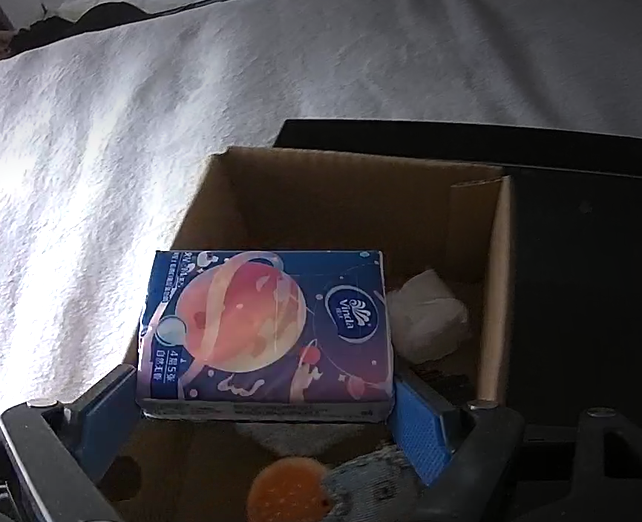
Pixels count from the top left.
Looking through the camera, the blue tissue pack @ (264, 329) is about 12.6 centimetres away.
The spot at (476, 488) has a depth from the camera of 7.0 centimetres.
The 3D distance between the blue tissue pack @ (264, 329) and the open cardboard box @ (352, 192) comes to 16.1 centimetres.
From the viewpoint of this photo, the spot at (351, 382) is 12.1 centimetres away.
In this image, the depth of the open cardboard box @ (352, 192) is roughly 27.7 centimetres.
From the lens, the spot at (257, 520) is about 22.4 centimetres away.
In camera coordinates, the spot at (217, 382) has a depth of 12.0 centimetres.
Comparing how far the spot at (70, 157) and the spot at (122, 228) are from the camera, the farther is the spot at (70, 157).
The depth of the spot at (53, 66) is 56.0 centimetres.
